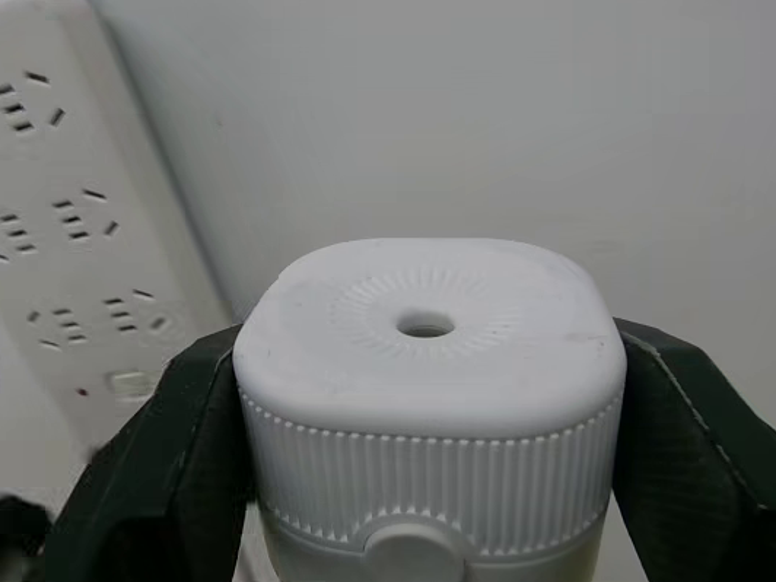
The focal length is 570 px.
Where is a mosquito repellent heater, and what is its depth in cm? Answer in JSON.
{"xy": [432, 385], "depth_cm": 6.9}
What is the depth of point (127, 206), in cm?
19.2
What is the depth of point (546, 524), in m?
0.070
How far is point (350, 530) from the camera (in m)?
0.072
